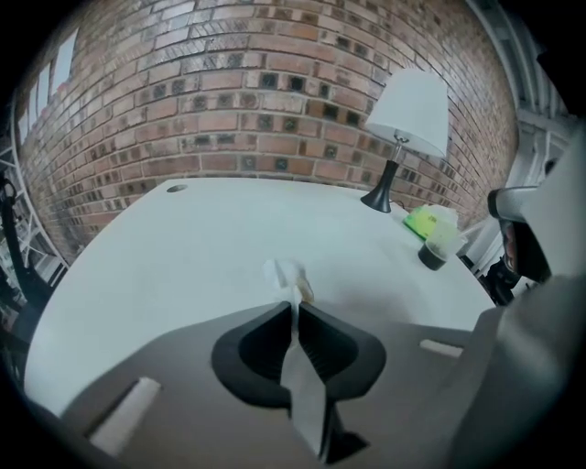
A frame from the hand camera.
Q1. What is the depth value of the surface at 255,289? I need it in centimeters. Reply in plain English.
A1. About 13.0 cm.

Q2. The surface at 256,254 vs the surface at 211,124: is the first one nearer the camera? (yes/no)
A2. Yes

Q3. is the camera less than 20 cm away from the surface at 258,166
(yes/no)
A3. No

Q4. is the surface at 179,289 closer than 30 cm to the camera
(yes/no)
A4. Yes

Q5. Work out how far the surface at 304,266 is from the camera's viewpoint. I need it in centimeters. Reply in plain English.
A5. It's 16.2 cm away.

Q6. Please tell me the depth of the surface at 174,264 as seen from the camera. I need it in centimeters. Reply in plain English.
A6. 13.4 cm, roughly.

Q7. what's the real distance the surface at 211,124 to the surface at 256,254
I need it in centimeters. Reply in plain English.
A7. It's about 40.4 cm.

